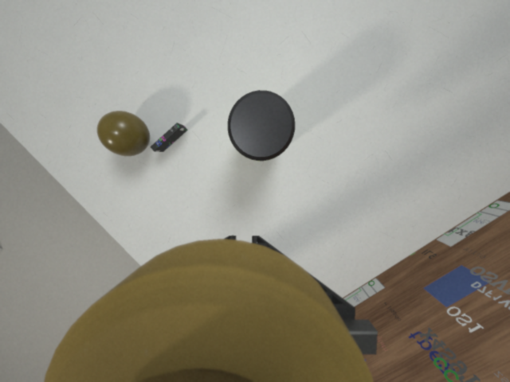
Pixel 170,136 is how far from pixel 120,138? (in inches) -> 2.4
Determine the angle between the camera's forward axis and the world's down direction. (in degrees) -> 11
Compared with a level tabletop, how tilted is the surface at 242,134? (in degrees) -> 0
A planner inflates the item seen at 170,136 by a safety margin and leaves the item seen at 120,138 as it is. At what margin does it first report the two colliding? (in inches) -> 0.2
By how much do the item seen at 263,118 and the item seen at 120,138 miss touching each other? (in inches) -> 5.2
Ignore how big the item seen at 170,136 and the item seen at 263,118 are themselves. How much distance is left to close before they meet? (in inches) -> 3.3
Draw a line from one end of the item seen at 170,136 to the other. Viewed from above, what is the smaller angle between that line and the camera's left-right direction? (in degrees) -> 38
